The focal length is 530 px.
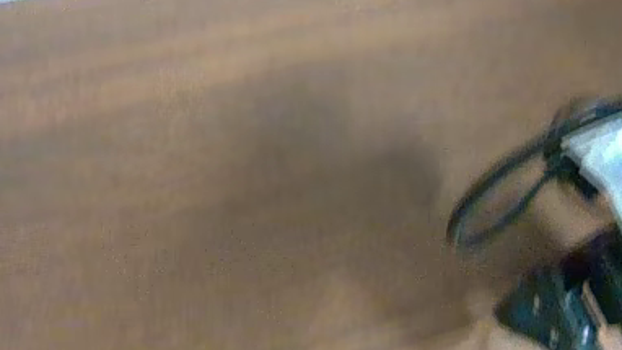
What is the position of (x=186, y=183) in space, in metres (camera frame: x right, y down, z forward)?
(-0.093, 0.006, 0.394)

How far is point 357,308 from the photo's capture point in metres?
0.360

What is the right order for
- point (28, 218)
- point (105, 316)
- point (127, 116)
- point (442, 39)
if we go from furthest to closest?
point (442, 39)
point (127, 116)
point (28, 218)
point (105, 316)

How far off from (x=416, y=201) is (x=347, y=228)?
0.060m

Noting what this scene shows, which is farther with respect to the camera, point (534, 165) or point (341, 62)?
point (341, 62)

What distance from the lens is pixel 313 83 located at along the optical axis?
453 mm

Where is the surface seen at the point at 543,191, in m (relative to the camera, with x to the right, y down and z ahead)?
(0.187, 0.013, 0.426)

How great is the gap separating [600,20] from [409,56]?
0.702 feet

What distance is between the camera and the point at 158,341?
0.335 m

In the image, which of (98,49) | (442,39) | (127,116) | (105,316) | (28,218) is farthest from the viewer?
(442,39)

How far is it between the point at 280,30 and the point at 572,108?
26.9cm

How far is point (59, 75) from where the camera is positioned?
0.428 meters

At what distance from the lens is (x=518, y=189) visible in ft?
1.391

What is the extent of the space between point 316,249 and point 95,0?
29.8 centimetres

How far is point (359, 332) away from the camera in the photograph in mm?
352

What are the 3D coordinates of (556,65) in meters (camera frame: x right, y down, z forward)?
(0.228, -0.101, 0.497)

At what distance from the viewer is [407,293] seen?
0.370 metres

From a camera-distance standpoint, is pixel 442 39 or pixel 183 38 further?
pixel 442 39

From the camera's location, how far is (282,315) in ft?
1.157

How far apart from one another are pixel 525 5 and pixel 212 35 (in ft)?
1.013

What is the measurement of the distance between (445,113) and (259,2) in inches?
7.73

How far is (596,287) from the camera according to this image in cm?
28.3

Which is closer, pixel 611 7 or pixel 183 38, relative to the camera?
pixel 183 38
